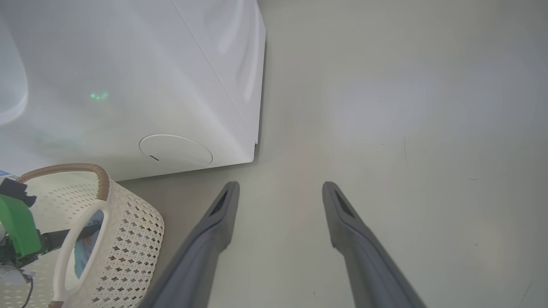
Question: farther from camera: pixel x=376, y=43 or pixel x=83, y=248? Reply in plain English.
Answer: Pixel x=376, y=43, it's more distant.

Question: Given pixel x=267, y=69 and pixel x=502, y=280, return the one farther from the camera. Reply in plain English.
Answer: Pixel x=267, y=69, it's more distant.

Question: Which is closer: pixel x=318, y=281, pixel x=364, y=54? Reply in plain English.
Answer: Pixel x=318, y=281, by the look of it.

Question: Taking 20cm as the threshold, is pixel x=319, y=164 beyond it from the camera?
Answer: yes

